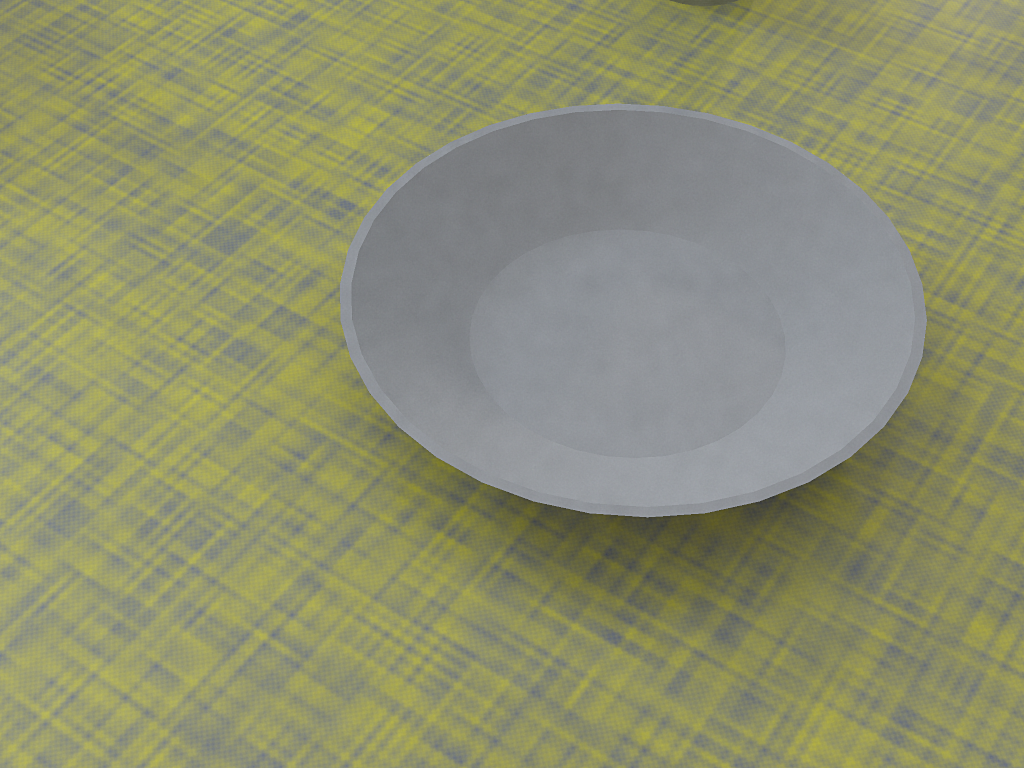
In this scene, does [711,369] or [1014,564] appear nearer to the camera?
[1014,564]

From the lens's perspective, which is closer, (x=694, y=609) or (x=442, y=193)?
(x=694, y=609)

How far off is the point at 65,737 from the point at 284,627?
0.179 ft

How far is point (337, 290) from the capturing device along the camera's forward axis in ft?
1.451

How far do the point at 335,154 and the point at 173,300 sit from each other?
77 mm

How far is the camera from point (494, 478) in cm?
36.6

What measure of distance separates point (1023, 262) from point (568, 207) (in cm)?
13.3

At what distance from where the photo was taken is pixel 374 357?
1.297 ft

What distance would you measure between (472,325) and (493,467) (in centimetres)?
6.6

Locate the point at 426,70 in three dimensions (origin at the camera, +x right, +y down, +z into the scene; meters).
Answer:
(-0.028, -0.104, 0.512)

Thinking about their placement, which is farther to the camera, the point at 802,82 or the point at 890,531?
the point at 802,82

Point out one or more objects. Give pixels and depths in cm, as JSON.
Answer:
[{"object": "plate", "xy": [633, 310], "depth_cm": 43.1}]

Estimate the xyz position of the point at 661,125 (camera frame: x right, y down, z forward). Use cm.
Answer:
(4.4, -7.7, 45.8)

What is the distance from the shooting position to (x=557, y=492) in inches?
14.37

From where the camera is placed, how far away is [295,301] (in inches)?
17.30

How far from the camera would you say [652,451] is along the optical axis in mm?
397

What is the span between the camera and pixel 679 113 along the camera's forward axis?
0.458 meters

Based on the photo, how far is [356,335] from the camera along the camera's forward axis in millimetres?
397
